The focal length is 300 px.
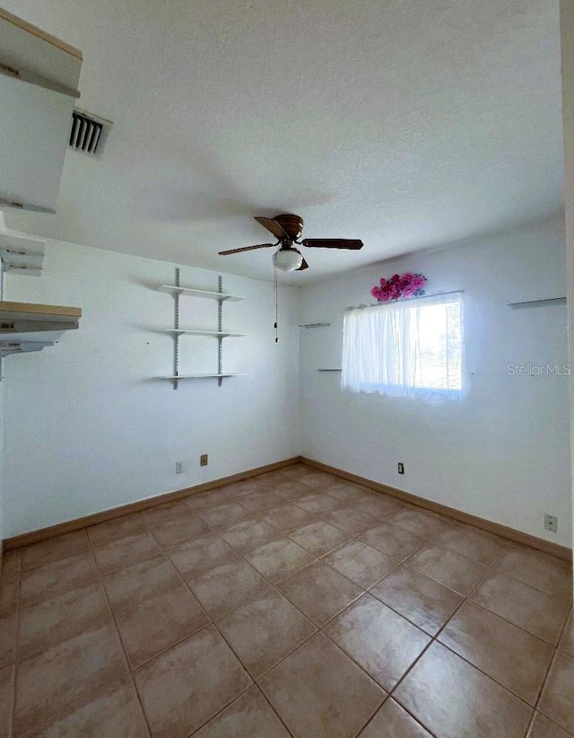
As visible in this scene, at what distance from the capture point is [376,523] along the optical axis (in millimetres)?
2646

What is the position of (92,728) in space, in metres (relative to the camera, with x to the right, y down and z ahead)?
(-0.75, 1.39, 1.17)

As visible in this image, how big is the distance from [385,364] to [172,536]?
2517 mm

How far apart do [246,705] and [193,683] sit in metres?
0.26

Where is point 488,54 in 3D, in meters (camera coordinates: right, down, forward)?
(0.67, -1.05, 1.01)

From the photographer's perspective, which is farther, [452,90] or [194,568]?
[194,568]

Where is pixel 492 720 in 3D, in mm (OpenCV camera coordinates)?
(811, 1384, 1198)

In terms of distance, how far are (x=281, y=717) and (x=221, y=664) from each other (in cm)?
35

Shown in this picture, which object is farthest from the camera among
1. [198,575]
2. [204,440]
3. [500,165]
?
[204,440]

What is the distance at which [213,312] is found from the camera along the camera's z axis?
11.3 ft

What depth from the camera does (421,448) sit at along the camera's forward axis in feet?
9.77

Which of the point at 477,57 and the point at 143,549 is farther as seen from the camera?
the point at 143,549

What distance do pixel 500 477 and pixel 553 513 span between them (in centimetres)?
38

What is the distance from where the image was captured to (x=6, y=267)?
5.89 feet

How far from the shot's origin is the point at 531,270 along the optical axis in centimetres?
231

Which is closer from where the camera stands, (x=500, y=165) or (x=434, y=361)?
(x=500, y=165)

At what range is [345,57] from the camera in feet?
3.35

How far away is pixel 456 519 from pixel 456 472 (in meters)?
0.40

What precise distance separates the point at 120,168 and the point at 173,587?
2.44 meters

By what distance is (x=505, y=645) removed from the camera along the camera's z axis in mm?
1509

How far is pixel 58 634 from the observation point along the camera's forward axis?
62.4 inches

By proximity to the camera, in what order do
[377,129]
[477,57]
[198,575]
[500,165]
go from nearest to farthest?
[477,57] < [377,129] < [500,165] < [198,575]

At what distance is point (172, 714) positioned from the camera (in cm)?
122
